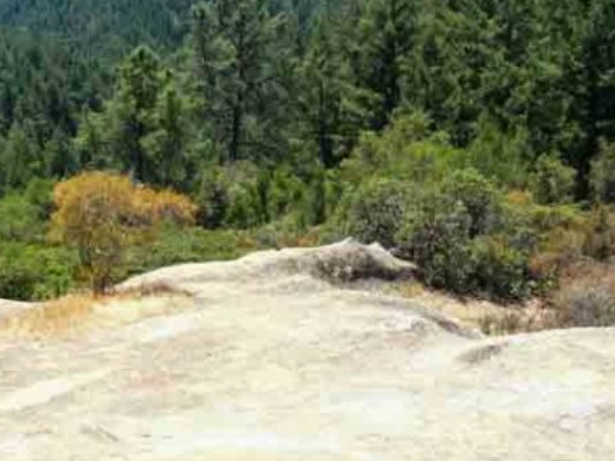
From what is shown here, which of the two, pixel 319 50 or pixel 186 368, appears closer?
pixel 186 368

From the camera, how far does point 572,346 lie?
10.7 m

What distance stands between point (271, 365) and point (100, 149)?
40092 millimetres

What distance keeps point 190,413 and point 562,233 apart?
1232 cm

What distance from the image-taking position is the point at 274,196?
31.9 m

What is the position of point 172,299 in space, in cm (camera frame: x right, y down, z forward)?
(-224, 114, 1519)

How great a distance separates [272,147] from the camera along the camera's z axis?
48377 millimetres

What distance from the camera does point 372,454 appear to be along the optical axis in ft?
23.2

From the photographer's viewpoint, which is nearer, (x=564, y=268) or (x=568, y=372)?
(x=568, y=372)

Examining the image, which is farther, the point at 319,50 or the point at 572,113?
the point at 319,50

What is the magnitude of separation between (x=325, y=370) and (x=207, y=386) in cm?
148

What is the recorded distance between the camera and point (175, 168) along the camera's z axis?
42.6 m

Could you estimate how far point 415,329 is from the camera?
41.0 feet

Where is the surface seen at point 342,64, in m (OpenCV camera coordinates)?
(1.77, -8.48, 46.16)

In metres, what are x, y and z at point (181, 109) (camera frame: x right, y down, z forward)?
(-5.85, -5.64, 41.87)

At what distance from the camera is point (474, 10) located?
43.3 metres

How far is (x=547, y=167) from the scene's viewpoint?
92.3ft

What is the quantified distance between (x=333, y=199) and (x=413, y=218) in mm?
8861

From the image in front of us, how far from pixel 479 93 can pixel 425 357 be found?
29892mm

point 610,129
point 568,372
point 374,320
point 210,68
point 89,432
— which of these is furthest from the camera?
point 210,68

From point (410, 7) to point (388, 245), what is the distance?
1090 inches

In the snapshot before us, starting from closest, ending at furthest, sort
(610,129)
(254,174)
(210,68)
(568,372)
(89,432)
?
(89,432), (568,372), (610,129), (254,174), (210,68)

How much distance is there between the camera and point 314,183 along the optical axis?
30482 millimetres
